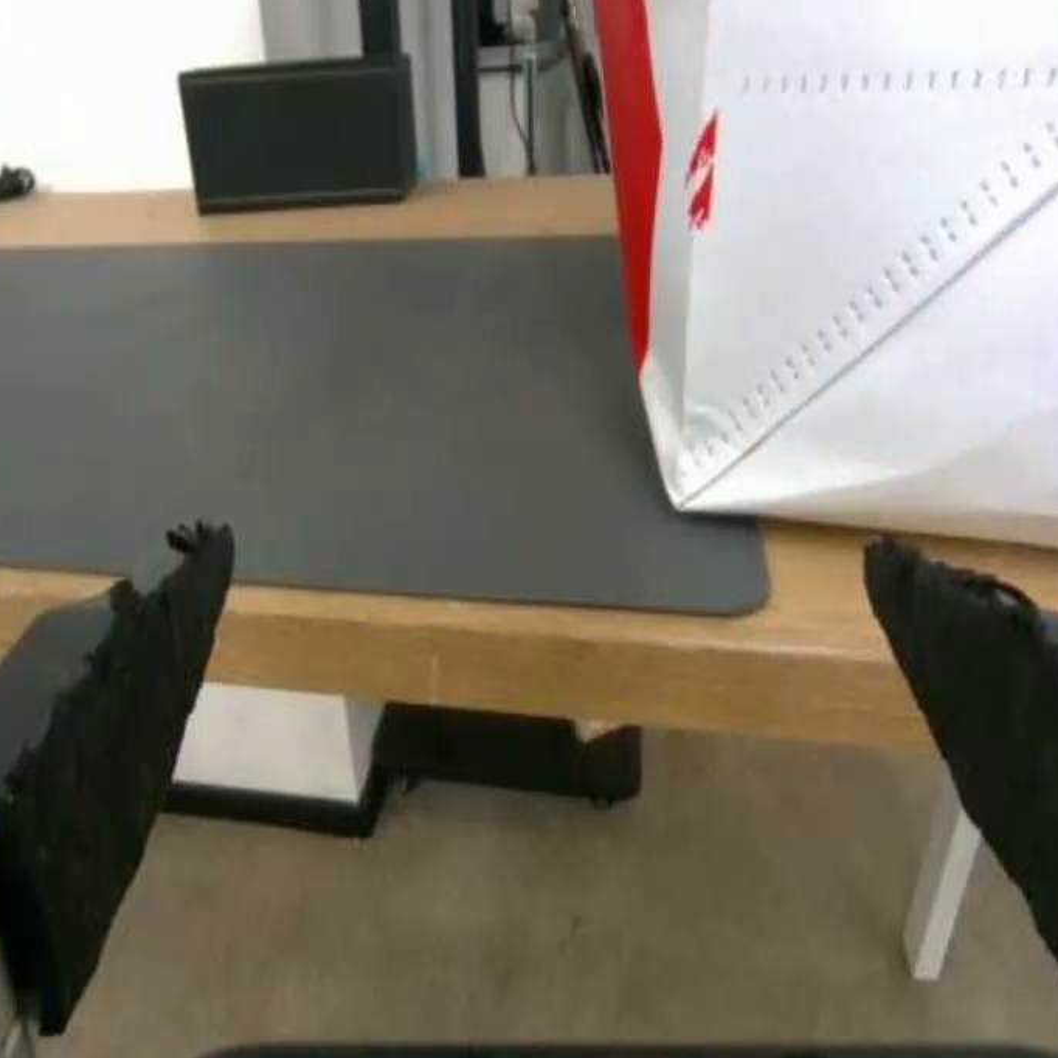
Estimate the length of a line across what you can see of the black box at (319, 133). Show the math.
True size ≈ 21.0 cm
Opposite edges: (189, 143), (414, 126)
Size in the image = √((414 − 189)² + (143 − 126)²) = 226 px
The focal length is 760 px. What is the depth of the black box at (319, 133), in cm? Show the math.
Depth = focal length × true size ÷ size in the image = 760 × 21.0 ÷ 226 = 70.6 cm
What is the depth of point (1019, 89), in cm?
17.6
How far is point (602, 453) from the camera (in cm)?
28.6
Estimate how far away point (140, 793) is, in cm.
9.3
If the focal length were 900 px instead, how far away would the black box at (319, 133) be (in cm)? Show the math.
Depth = focal length × true size ÷ size in the image = 900 × 21.0 ÷ 226 = 83.6 cm
